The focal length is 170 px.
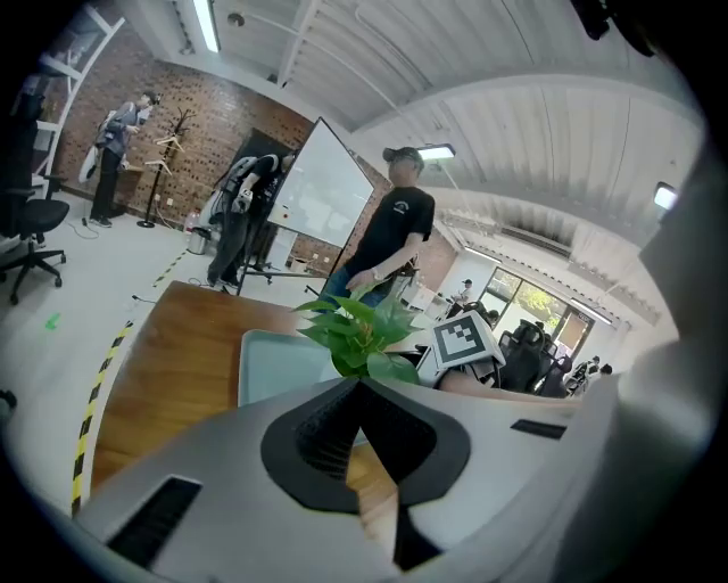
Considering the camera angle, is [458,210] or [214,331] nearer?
[214,331]

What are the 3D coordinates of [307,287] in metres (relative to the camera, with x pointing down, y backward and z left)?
(-0.010, -2.668, 0.850)

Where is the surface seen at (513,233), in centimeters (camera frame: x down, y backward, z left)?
(-109.8, -273.1, -308.7)

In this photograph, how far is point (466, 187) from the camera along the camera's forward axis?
8.347 ft

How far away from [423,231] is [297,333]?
0.804m

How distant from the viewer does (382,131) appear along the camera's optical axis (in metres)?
2.372

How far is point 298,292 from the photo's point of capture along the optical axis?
243.0cm

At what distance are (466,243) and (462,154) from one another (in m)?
3.640

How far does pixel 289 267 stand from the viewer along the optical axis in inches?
119.58

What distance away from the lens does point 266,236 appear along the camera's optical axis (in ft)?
6.678

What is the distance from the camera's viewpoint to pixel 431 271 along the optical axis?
5.309 metres

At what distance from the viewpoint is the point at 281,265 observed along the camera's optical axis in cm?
270.5

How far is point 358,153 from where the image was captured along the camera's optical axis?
9.193 ft

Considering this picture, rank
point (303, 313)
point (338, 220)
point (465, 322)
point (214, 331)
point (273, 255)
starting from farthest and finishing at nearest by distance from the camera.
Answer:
point (273, 255) → point (338, 220) → point (303, 313) → point (214, 331) → point (465, 322)

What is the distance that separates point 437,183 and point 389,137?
134.3 centimetres

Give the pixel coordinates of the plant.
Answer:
(362, 336)

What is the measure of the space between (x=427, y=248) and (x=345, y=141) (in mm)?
3500

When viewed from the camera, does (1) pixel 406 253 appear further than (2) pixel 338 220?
No
